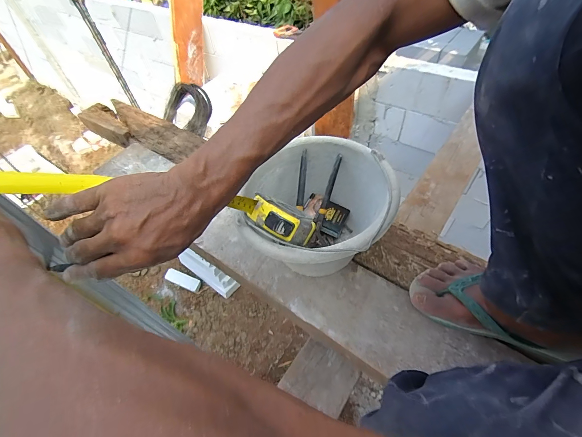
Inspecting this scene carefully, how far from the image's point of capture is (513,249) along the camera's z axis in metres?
0.322

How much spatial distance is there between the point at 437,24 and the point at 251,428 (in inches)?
12.39

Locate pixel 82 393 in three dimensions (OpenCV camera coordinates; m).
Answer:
(-0.064, 0.054, 0.088)

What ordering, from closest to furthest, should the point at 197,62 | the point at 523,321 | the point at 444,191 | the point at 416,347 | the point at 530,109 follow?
the point at 530,109, the point at 523,321, the point at 416,347, the point at 444,191, the point at 197,62

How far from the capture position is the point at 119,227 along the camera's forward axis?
0.842 feet

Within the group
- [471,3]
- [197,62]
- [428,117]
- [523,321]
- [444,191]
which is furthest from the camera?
[197,62]

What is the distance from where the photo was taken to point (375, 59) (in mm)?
284

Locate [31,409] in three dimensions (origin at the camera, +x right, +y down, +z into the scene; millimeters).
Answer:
(-82, 60, 91)

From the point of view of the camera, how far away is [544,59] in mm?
176

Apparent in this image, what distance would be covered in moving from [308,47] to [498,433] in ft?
1.008

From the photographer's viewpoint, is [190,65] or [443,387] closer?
[443,387]

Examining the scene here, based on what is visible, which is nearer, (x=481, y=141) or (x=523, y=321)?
(x=481, y=141)

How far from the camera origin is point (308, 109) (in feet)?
0.927

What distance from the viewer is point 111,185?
0.265 metres

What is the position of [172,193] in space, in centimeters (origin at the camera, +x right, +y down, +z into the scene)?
(-11.3, -2.4, 27.3)

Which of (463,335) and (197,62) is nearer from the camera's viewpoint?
(463,335)

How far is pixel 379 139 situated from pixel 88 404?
1806 mm

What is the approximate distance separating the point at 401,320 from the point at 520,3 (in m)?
0.432

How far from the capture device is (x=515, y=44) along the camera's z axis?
0.189m

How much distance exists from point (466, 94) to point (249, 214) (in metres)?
1.314

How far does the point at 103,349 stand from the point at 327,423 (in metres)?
0.082

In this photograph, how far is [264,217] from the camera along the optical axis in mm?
399

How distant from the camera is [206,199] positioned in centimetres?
28.3
